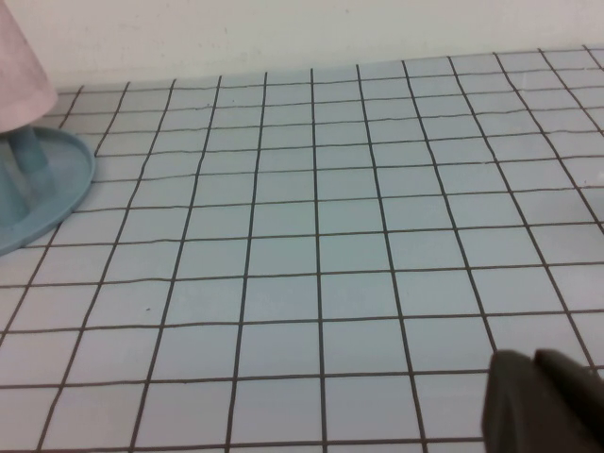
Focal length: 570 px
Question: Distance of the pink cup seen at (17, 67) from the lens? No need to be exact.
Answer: 40 centimetres

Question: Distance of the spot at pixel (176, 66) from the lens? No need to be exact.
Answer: 57 centimetres

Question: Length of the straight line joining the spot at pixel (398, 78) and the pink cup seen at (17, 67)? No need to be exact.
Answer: 33 centimetres

